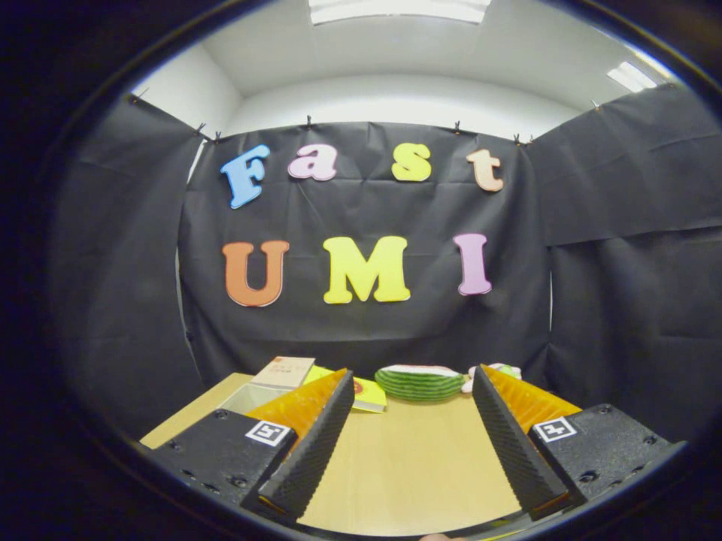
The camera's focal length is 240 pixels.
> Is the tan lid at (285, 372) farther from the camera than point (225, 271)? (yes/no)
no
> How much distance separates the camera from point (562, 245), in millimeters? No need to be exact.
773 millimeters
> the depth at point (333, 252), in millimeters? No need to be exact.
1010 millimeters
> Please determine how far apart the green striped shoe at (420, 384) and point (456, 195) are. I need it in millimeters. No need to be exact.
898 millimeters
> what is distance of the green striped shoe at (420, 384) to the camera
I need it in millimeters. No need to be exact.
613 millimeters
> What's the depth to point (476, 154), in millimeters? No need to be exact.
984 millimeters
> Give me the range from the camera to point (508, 272). I need it in millimeters. No need to be exact.
917 millimeters
